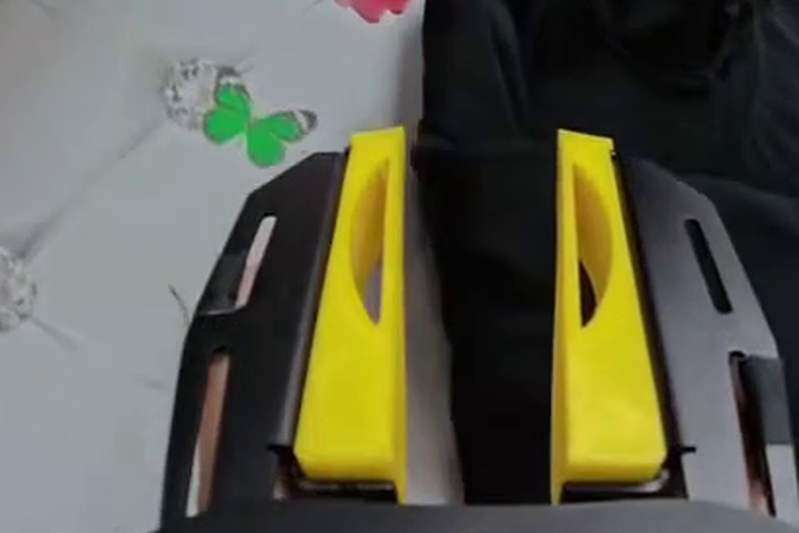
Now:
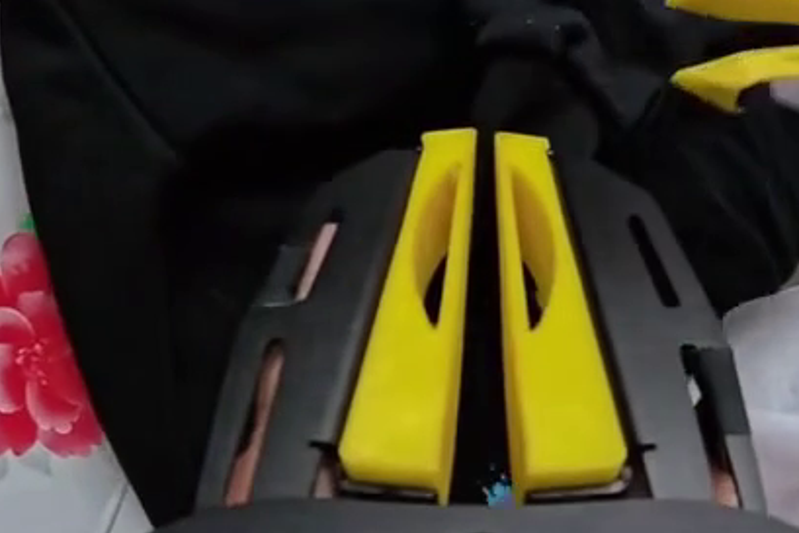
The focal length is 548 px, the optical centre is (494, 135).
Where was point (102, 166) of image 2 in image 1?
out of view
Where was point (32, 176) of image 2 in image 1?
out of view
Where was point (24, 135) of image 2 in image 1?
out of view
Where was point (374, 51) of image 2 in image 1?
hidden
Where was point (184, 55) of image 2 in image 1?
hidden
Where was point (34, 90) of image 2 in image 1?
hidden
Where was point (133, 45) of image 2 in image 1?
hidden
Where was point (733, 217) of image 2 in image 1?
out of view
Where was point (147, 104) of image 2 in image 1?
hidden
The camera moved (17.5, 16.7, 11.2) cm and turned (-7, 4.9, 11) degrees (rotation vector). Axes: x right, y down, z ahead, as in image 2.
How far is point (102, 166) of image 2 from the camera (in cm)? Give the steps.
In image 1: out of view, so can't triangulate
Estimated depth ≈ 14.2 cm
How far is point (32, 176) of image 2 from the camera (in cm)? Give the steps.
In image 1: out of view, so can't triangulate
Estimated depth ≈ 13.6 cm
